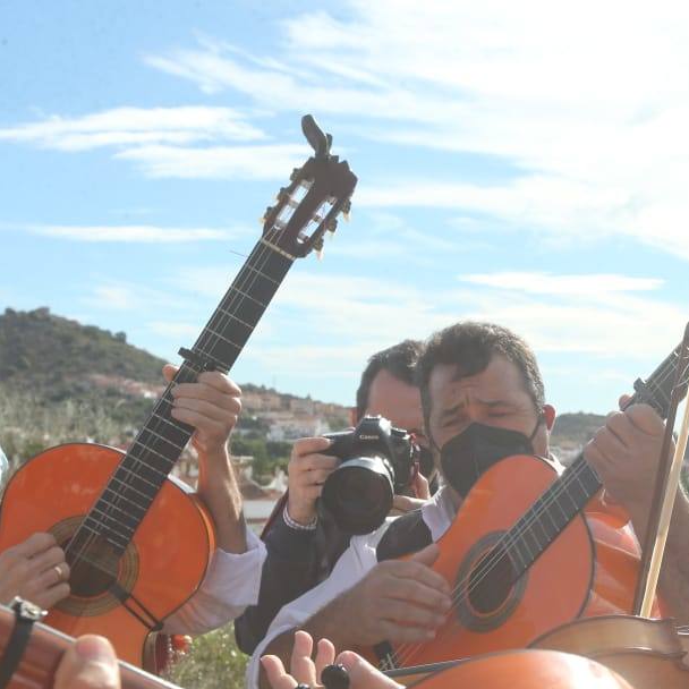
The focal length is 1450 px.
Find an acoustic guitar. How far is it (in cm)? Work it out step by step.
Position in the image: (135, 486)
Endpoints: (56, 627), (329, 138)
Size in the image = sqrt((329 - 56)**2 + (627 - 138)**2) = 560 px
Real size ~ 77.0 cm
Distance = focal length * real size / size in the image = 1450 * 77.0 / 560 = 199.4 cm
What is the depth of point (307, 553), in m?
2.221
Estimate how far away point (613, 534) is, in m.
2.085
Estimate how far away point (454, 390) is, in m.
2.247
